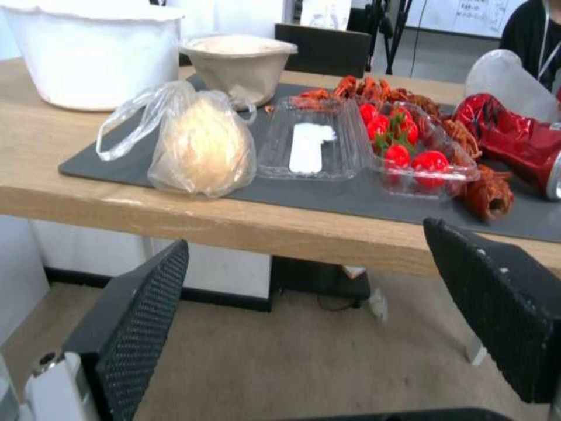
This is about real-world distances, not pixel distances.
Query: Report the point-to-point distance between the spot at x=401, y=355 and the spot at x=39, y=294.
Result: About 1376 millimetres apart.
Query: Compute the norm of the vector from the spot at x=317, y=121 to the spot at x=281, y=303.
Result: I'd say 887 millimetres.
Query: Quick one: depth of the spot at x=463, y=66?
Result: Depth: 2528 millimetres.
Query: Can you estimate how far the spot at x=353, y=334 is from the spot at x=87, y=190?
Result: The distance is about 1050 millimetres.
Query: Estimate depth: the spot at x=317, y=121.
Result: Close to 387 millimetres.
Query: Camera distance of the spot at x=281, y=303?
Result: Depth: 1191 millimetres.
Query: Range to the spot at x=353, y=334?
Result: The depth is 1113 millimetres.
Query: In this picture, how far from the camera is the spot at x=401, y=355?
Result: Roughly 1063 millimetres.
